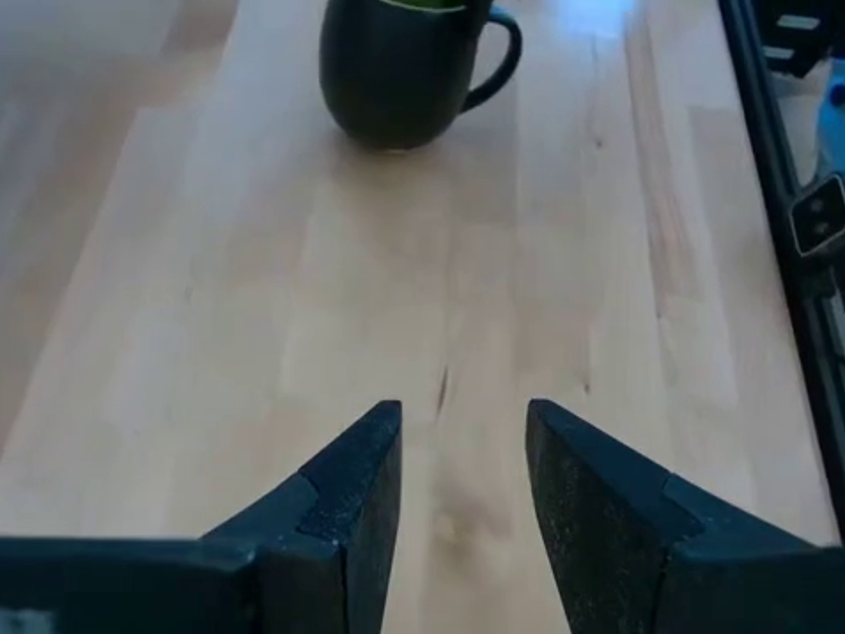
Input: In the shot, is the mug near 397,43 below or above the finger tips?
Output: Above.
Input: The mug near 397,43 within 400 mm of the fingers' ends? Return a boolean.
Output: True
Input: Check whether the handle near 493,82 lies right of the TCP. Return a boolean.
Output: True
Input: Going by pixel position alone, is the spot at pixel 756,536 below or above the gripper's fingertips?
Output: Below.
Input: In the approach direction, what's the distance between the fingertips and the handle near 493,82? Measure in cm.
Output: 34.3 cm.
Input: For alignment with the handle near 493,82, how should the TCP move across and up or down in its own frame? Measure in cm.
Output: Right by 4.9 cm, up by 7.7 cm.
